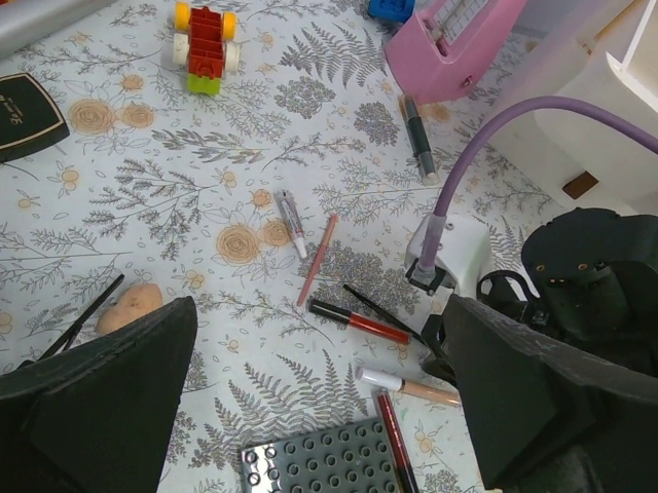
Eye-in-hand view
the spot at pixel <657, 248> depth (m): 0.21
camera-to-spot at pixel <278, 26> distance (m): 0.53
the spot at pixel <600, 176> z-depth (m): 0.39
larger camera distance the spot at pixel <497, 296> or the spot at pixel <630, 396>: spot at pixel <497, 296>
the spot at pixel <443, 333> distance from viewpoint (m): 0.33
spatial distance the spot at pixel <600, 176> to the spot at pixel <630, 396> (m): 0.39
